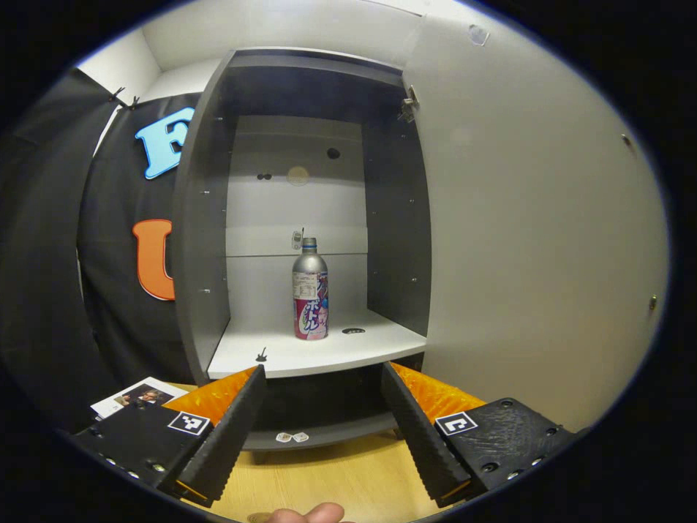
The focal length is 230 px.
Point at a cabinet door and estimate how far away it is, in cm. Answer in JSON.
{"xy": [522, 241], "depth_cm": 19.6}
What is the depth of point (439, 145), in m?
0.301
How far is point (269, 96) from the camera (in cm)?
39.8
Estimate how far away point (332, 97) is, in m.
0.424
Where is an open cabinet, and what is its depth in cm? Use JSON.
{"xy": [200, 219], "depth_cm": 29.3}
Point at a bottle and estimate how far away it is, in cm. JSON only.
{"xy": [309, 289], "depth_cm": 38.3}
